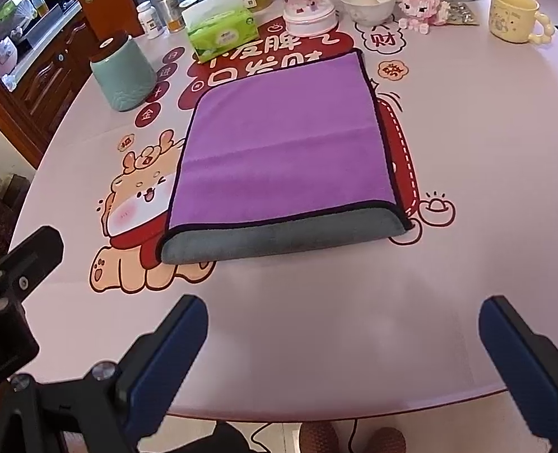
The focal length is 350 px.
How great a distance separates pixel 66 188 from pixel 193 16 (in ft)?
1.34

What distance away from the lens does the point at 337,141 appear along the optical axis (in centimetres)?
43.0

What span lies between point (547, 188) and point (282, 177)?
0.34 m

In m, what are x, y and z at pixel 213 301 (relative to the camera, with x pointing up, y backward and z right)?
(-0.083, -0.372, -0.075)

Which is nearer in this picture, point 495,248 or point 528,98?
point 495,248

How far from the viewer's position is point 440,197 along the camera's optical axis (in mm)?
358

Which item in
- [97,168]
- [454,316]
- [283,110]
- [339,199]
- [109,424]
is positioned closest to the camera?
[109,424]

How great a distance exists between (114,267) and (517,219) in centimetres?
51.2

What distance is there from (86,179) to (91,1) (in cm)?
64.2

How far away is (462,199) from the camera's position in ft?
1.14

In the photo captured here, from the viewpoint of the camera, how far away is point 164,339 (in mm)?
96

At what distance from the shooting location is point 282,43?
23.45 inches

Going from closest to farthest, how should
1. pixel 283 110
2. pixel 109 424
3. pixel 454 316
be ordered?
pixel 109 424, pixel 454 316, pixel 283 110

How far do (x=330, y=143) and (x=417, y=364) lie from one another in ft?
0.94

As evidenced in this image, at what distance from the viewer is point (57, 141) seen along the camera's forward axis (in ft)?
2.15

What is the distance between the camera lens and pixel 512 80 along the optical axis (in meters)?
0.41

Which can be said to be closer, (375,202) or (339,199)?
(375,202)

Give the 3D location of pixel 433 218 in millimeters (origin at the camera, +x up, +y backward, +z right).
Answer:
(7, -349, 169)

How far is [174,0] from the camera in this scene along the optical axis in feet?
2.27

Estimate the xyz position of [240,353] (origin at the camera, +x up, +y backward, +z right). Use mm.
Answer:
(-130, -337, -43)

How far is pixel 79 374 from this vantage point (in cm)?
37.0

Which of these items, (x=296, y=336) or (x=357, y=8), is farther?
(x=357, y=8)

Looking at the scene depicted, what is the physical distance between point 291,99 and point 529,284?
410 mm
